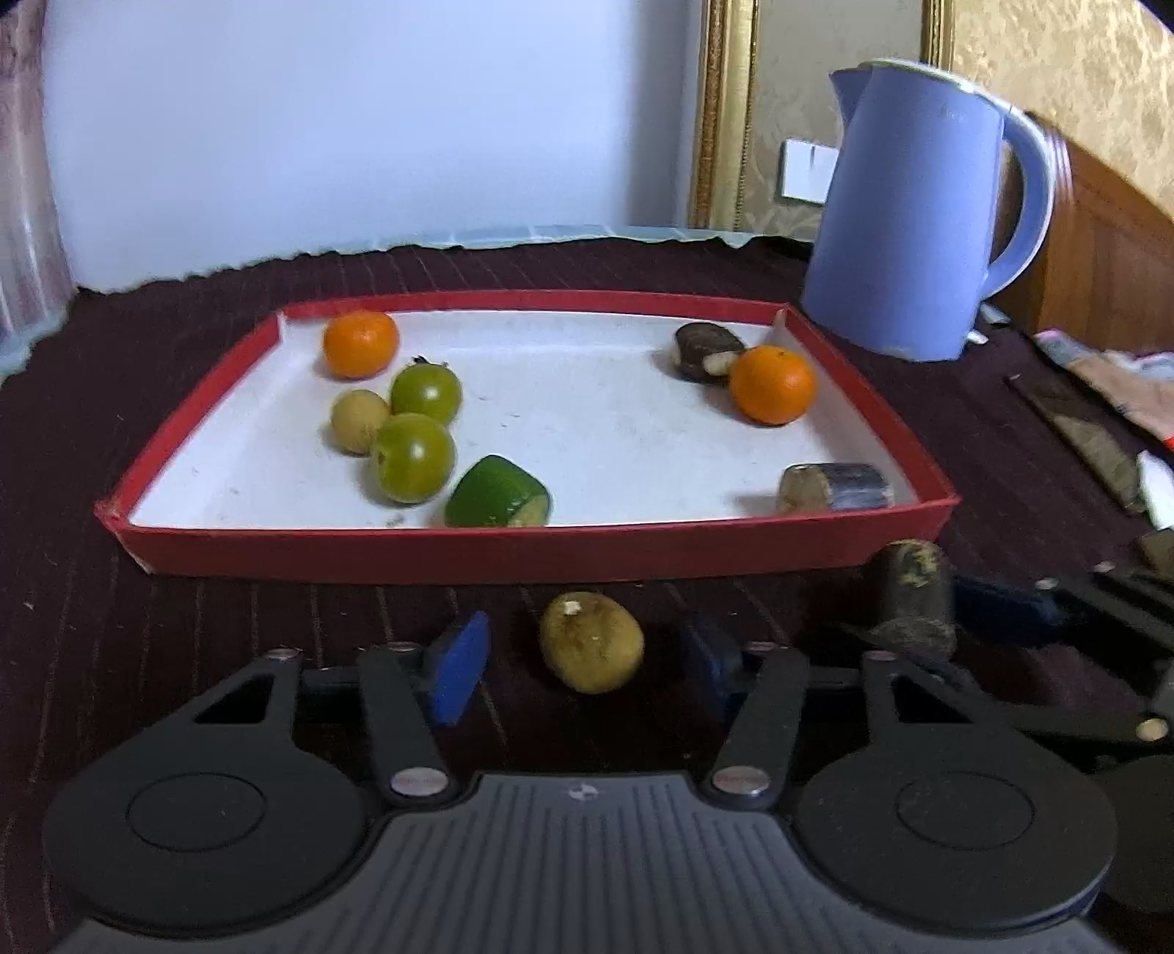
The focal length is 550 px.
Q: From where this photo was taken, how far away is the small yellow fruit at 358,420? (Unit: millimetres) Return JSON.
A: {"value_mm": 222}
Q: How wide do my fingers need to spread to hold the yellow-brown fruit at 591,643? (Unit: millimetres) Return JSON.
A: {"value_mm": 29}
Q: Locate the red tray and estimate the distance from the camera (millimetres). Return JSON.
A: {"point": [514, 555], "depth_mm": 164}
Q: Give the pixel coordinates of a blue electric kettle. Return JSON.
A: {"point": [918, 213]}
